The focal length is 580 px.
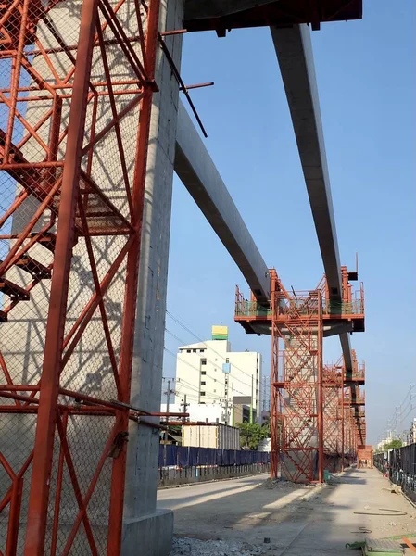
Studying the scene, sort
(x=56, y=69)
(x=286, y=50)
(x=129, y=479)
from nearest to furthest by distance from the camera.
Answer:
(x=129, y=479)
(x=56, y=69)
(x=286, y=50)

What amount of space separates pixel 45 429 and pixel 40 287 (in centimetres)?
383

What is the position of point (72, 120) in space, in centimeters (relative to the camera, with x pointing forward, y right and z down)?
(545, -126, -148)

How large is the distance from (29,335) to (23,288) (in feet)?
2.17

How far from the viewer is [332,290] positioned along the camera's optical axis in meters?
30.8

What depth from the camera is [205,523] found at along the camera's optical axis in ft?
42.2

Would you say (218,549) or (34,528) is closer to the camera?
(34,528)

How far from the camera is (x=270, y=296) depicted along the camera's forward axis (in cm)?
3156

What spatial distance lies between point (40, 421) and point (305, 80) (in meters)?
10.7

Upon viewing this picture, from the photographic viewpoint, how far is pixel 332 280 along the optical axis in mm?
28438

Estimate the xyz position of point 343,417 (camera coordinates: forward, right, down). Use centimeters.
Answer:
(5391, 1251, 1290)

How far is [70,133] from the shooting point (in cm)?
540

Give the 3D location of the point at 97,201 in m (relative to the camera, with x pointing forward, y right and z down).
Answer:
(7.38, -1.40, -0.97)

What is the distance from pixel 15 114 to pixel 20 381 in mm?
3547

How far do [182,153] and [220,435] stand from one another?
44696mm

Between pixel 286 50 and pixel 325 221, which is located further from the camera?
pixel 325 221

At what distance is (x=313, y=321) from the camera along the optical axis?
31.0 metres

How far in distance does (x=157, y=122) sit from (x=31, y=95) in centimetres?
205

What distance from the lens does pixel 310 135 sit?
1535 centimetres

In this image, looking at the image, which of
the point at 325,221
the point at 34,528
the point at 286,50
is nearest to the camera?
the point at 34,528

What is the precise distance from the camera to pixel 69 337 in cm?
634

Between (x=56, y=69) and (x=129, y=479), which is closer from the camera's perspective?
(x=129, y=479)

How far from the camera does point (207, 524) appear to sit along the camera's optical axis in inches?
494
